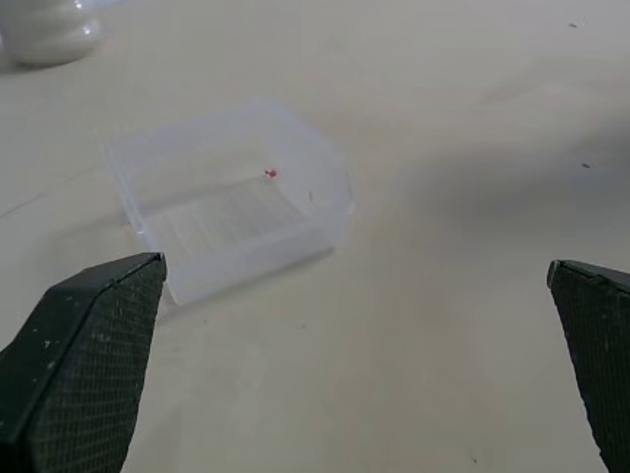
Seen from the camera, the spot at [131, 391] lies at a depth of 8.5cm.
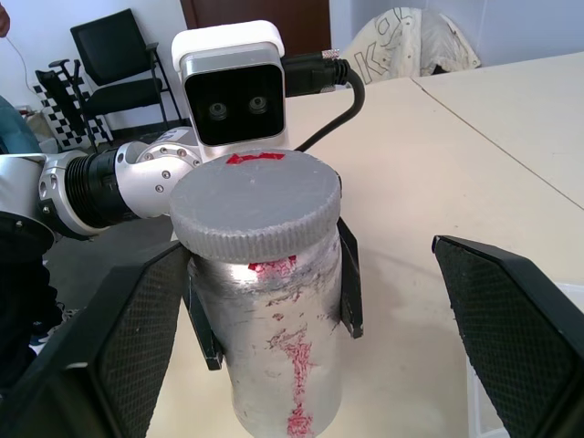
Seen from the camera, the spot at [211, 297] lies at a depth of 10.4cm.
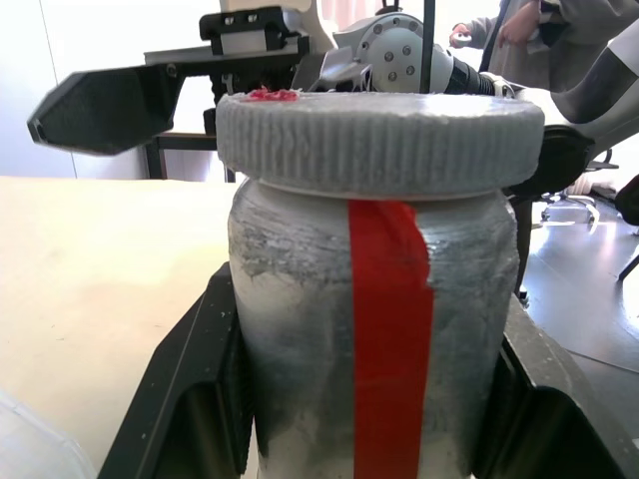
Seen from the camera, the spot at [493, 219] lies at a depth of 6.1cm.
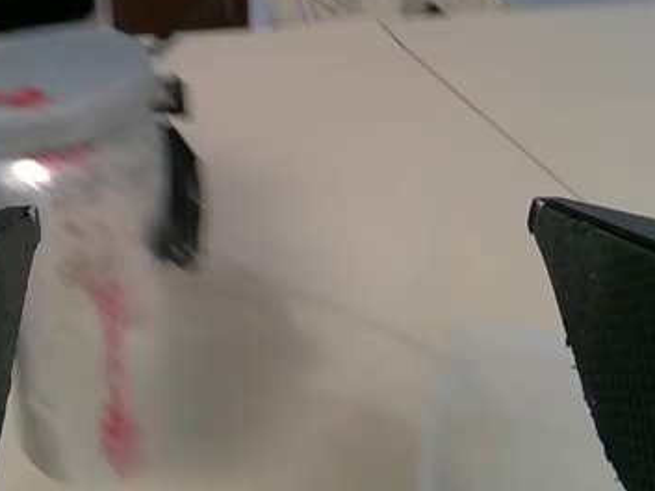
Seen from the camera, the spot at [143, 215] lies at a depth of 16.3cm.
